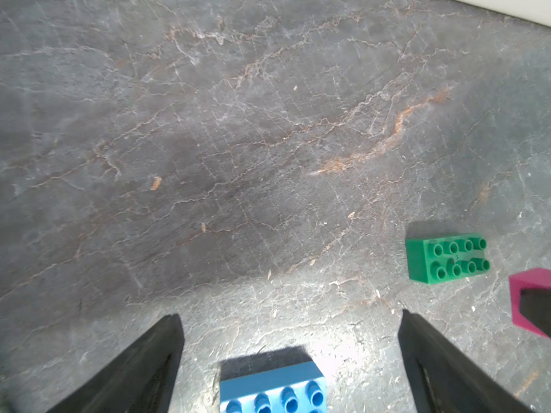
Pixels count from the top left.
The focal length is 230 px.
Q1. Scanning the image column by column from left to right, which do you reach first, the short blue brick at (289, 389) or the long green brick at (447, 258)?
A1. The short blue brick

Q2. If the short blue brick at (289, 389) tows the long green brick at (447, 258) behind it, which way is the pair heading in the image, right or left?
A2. Left

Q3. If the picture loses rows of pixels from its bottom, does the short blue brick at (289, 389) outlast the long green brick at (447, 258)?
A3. No

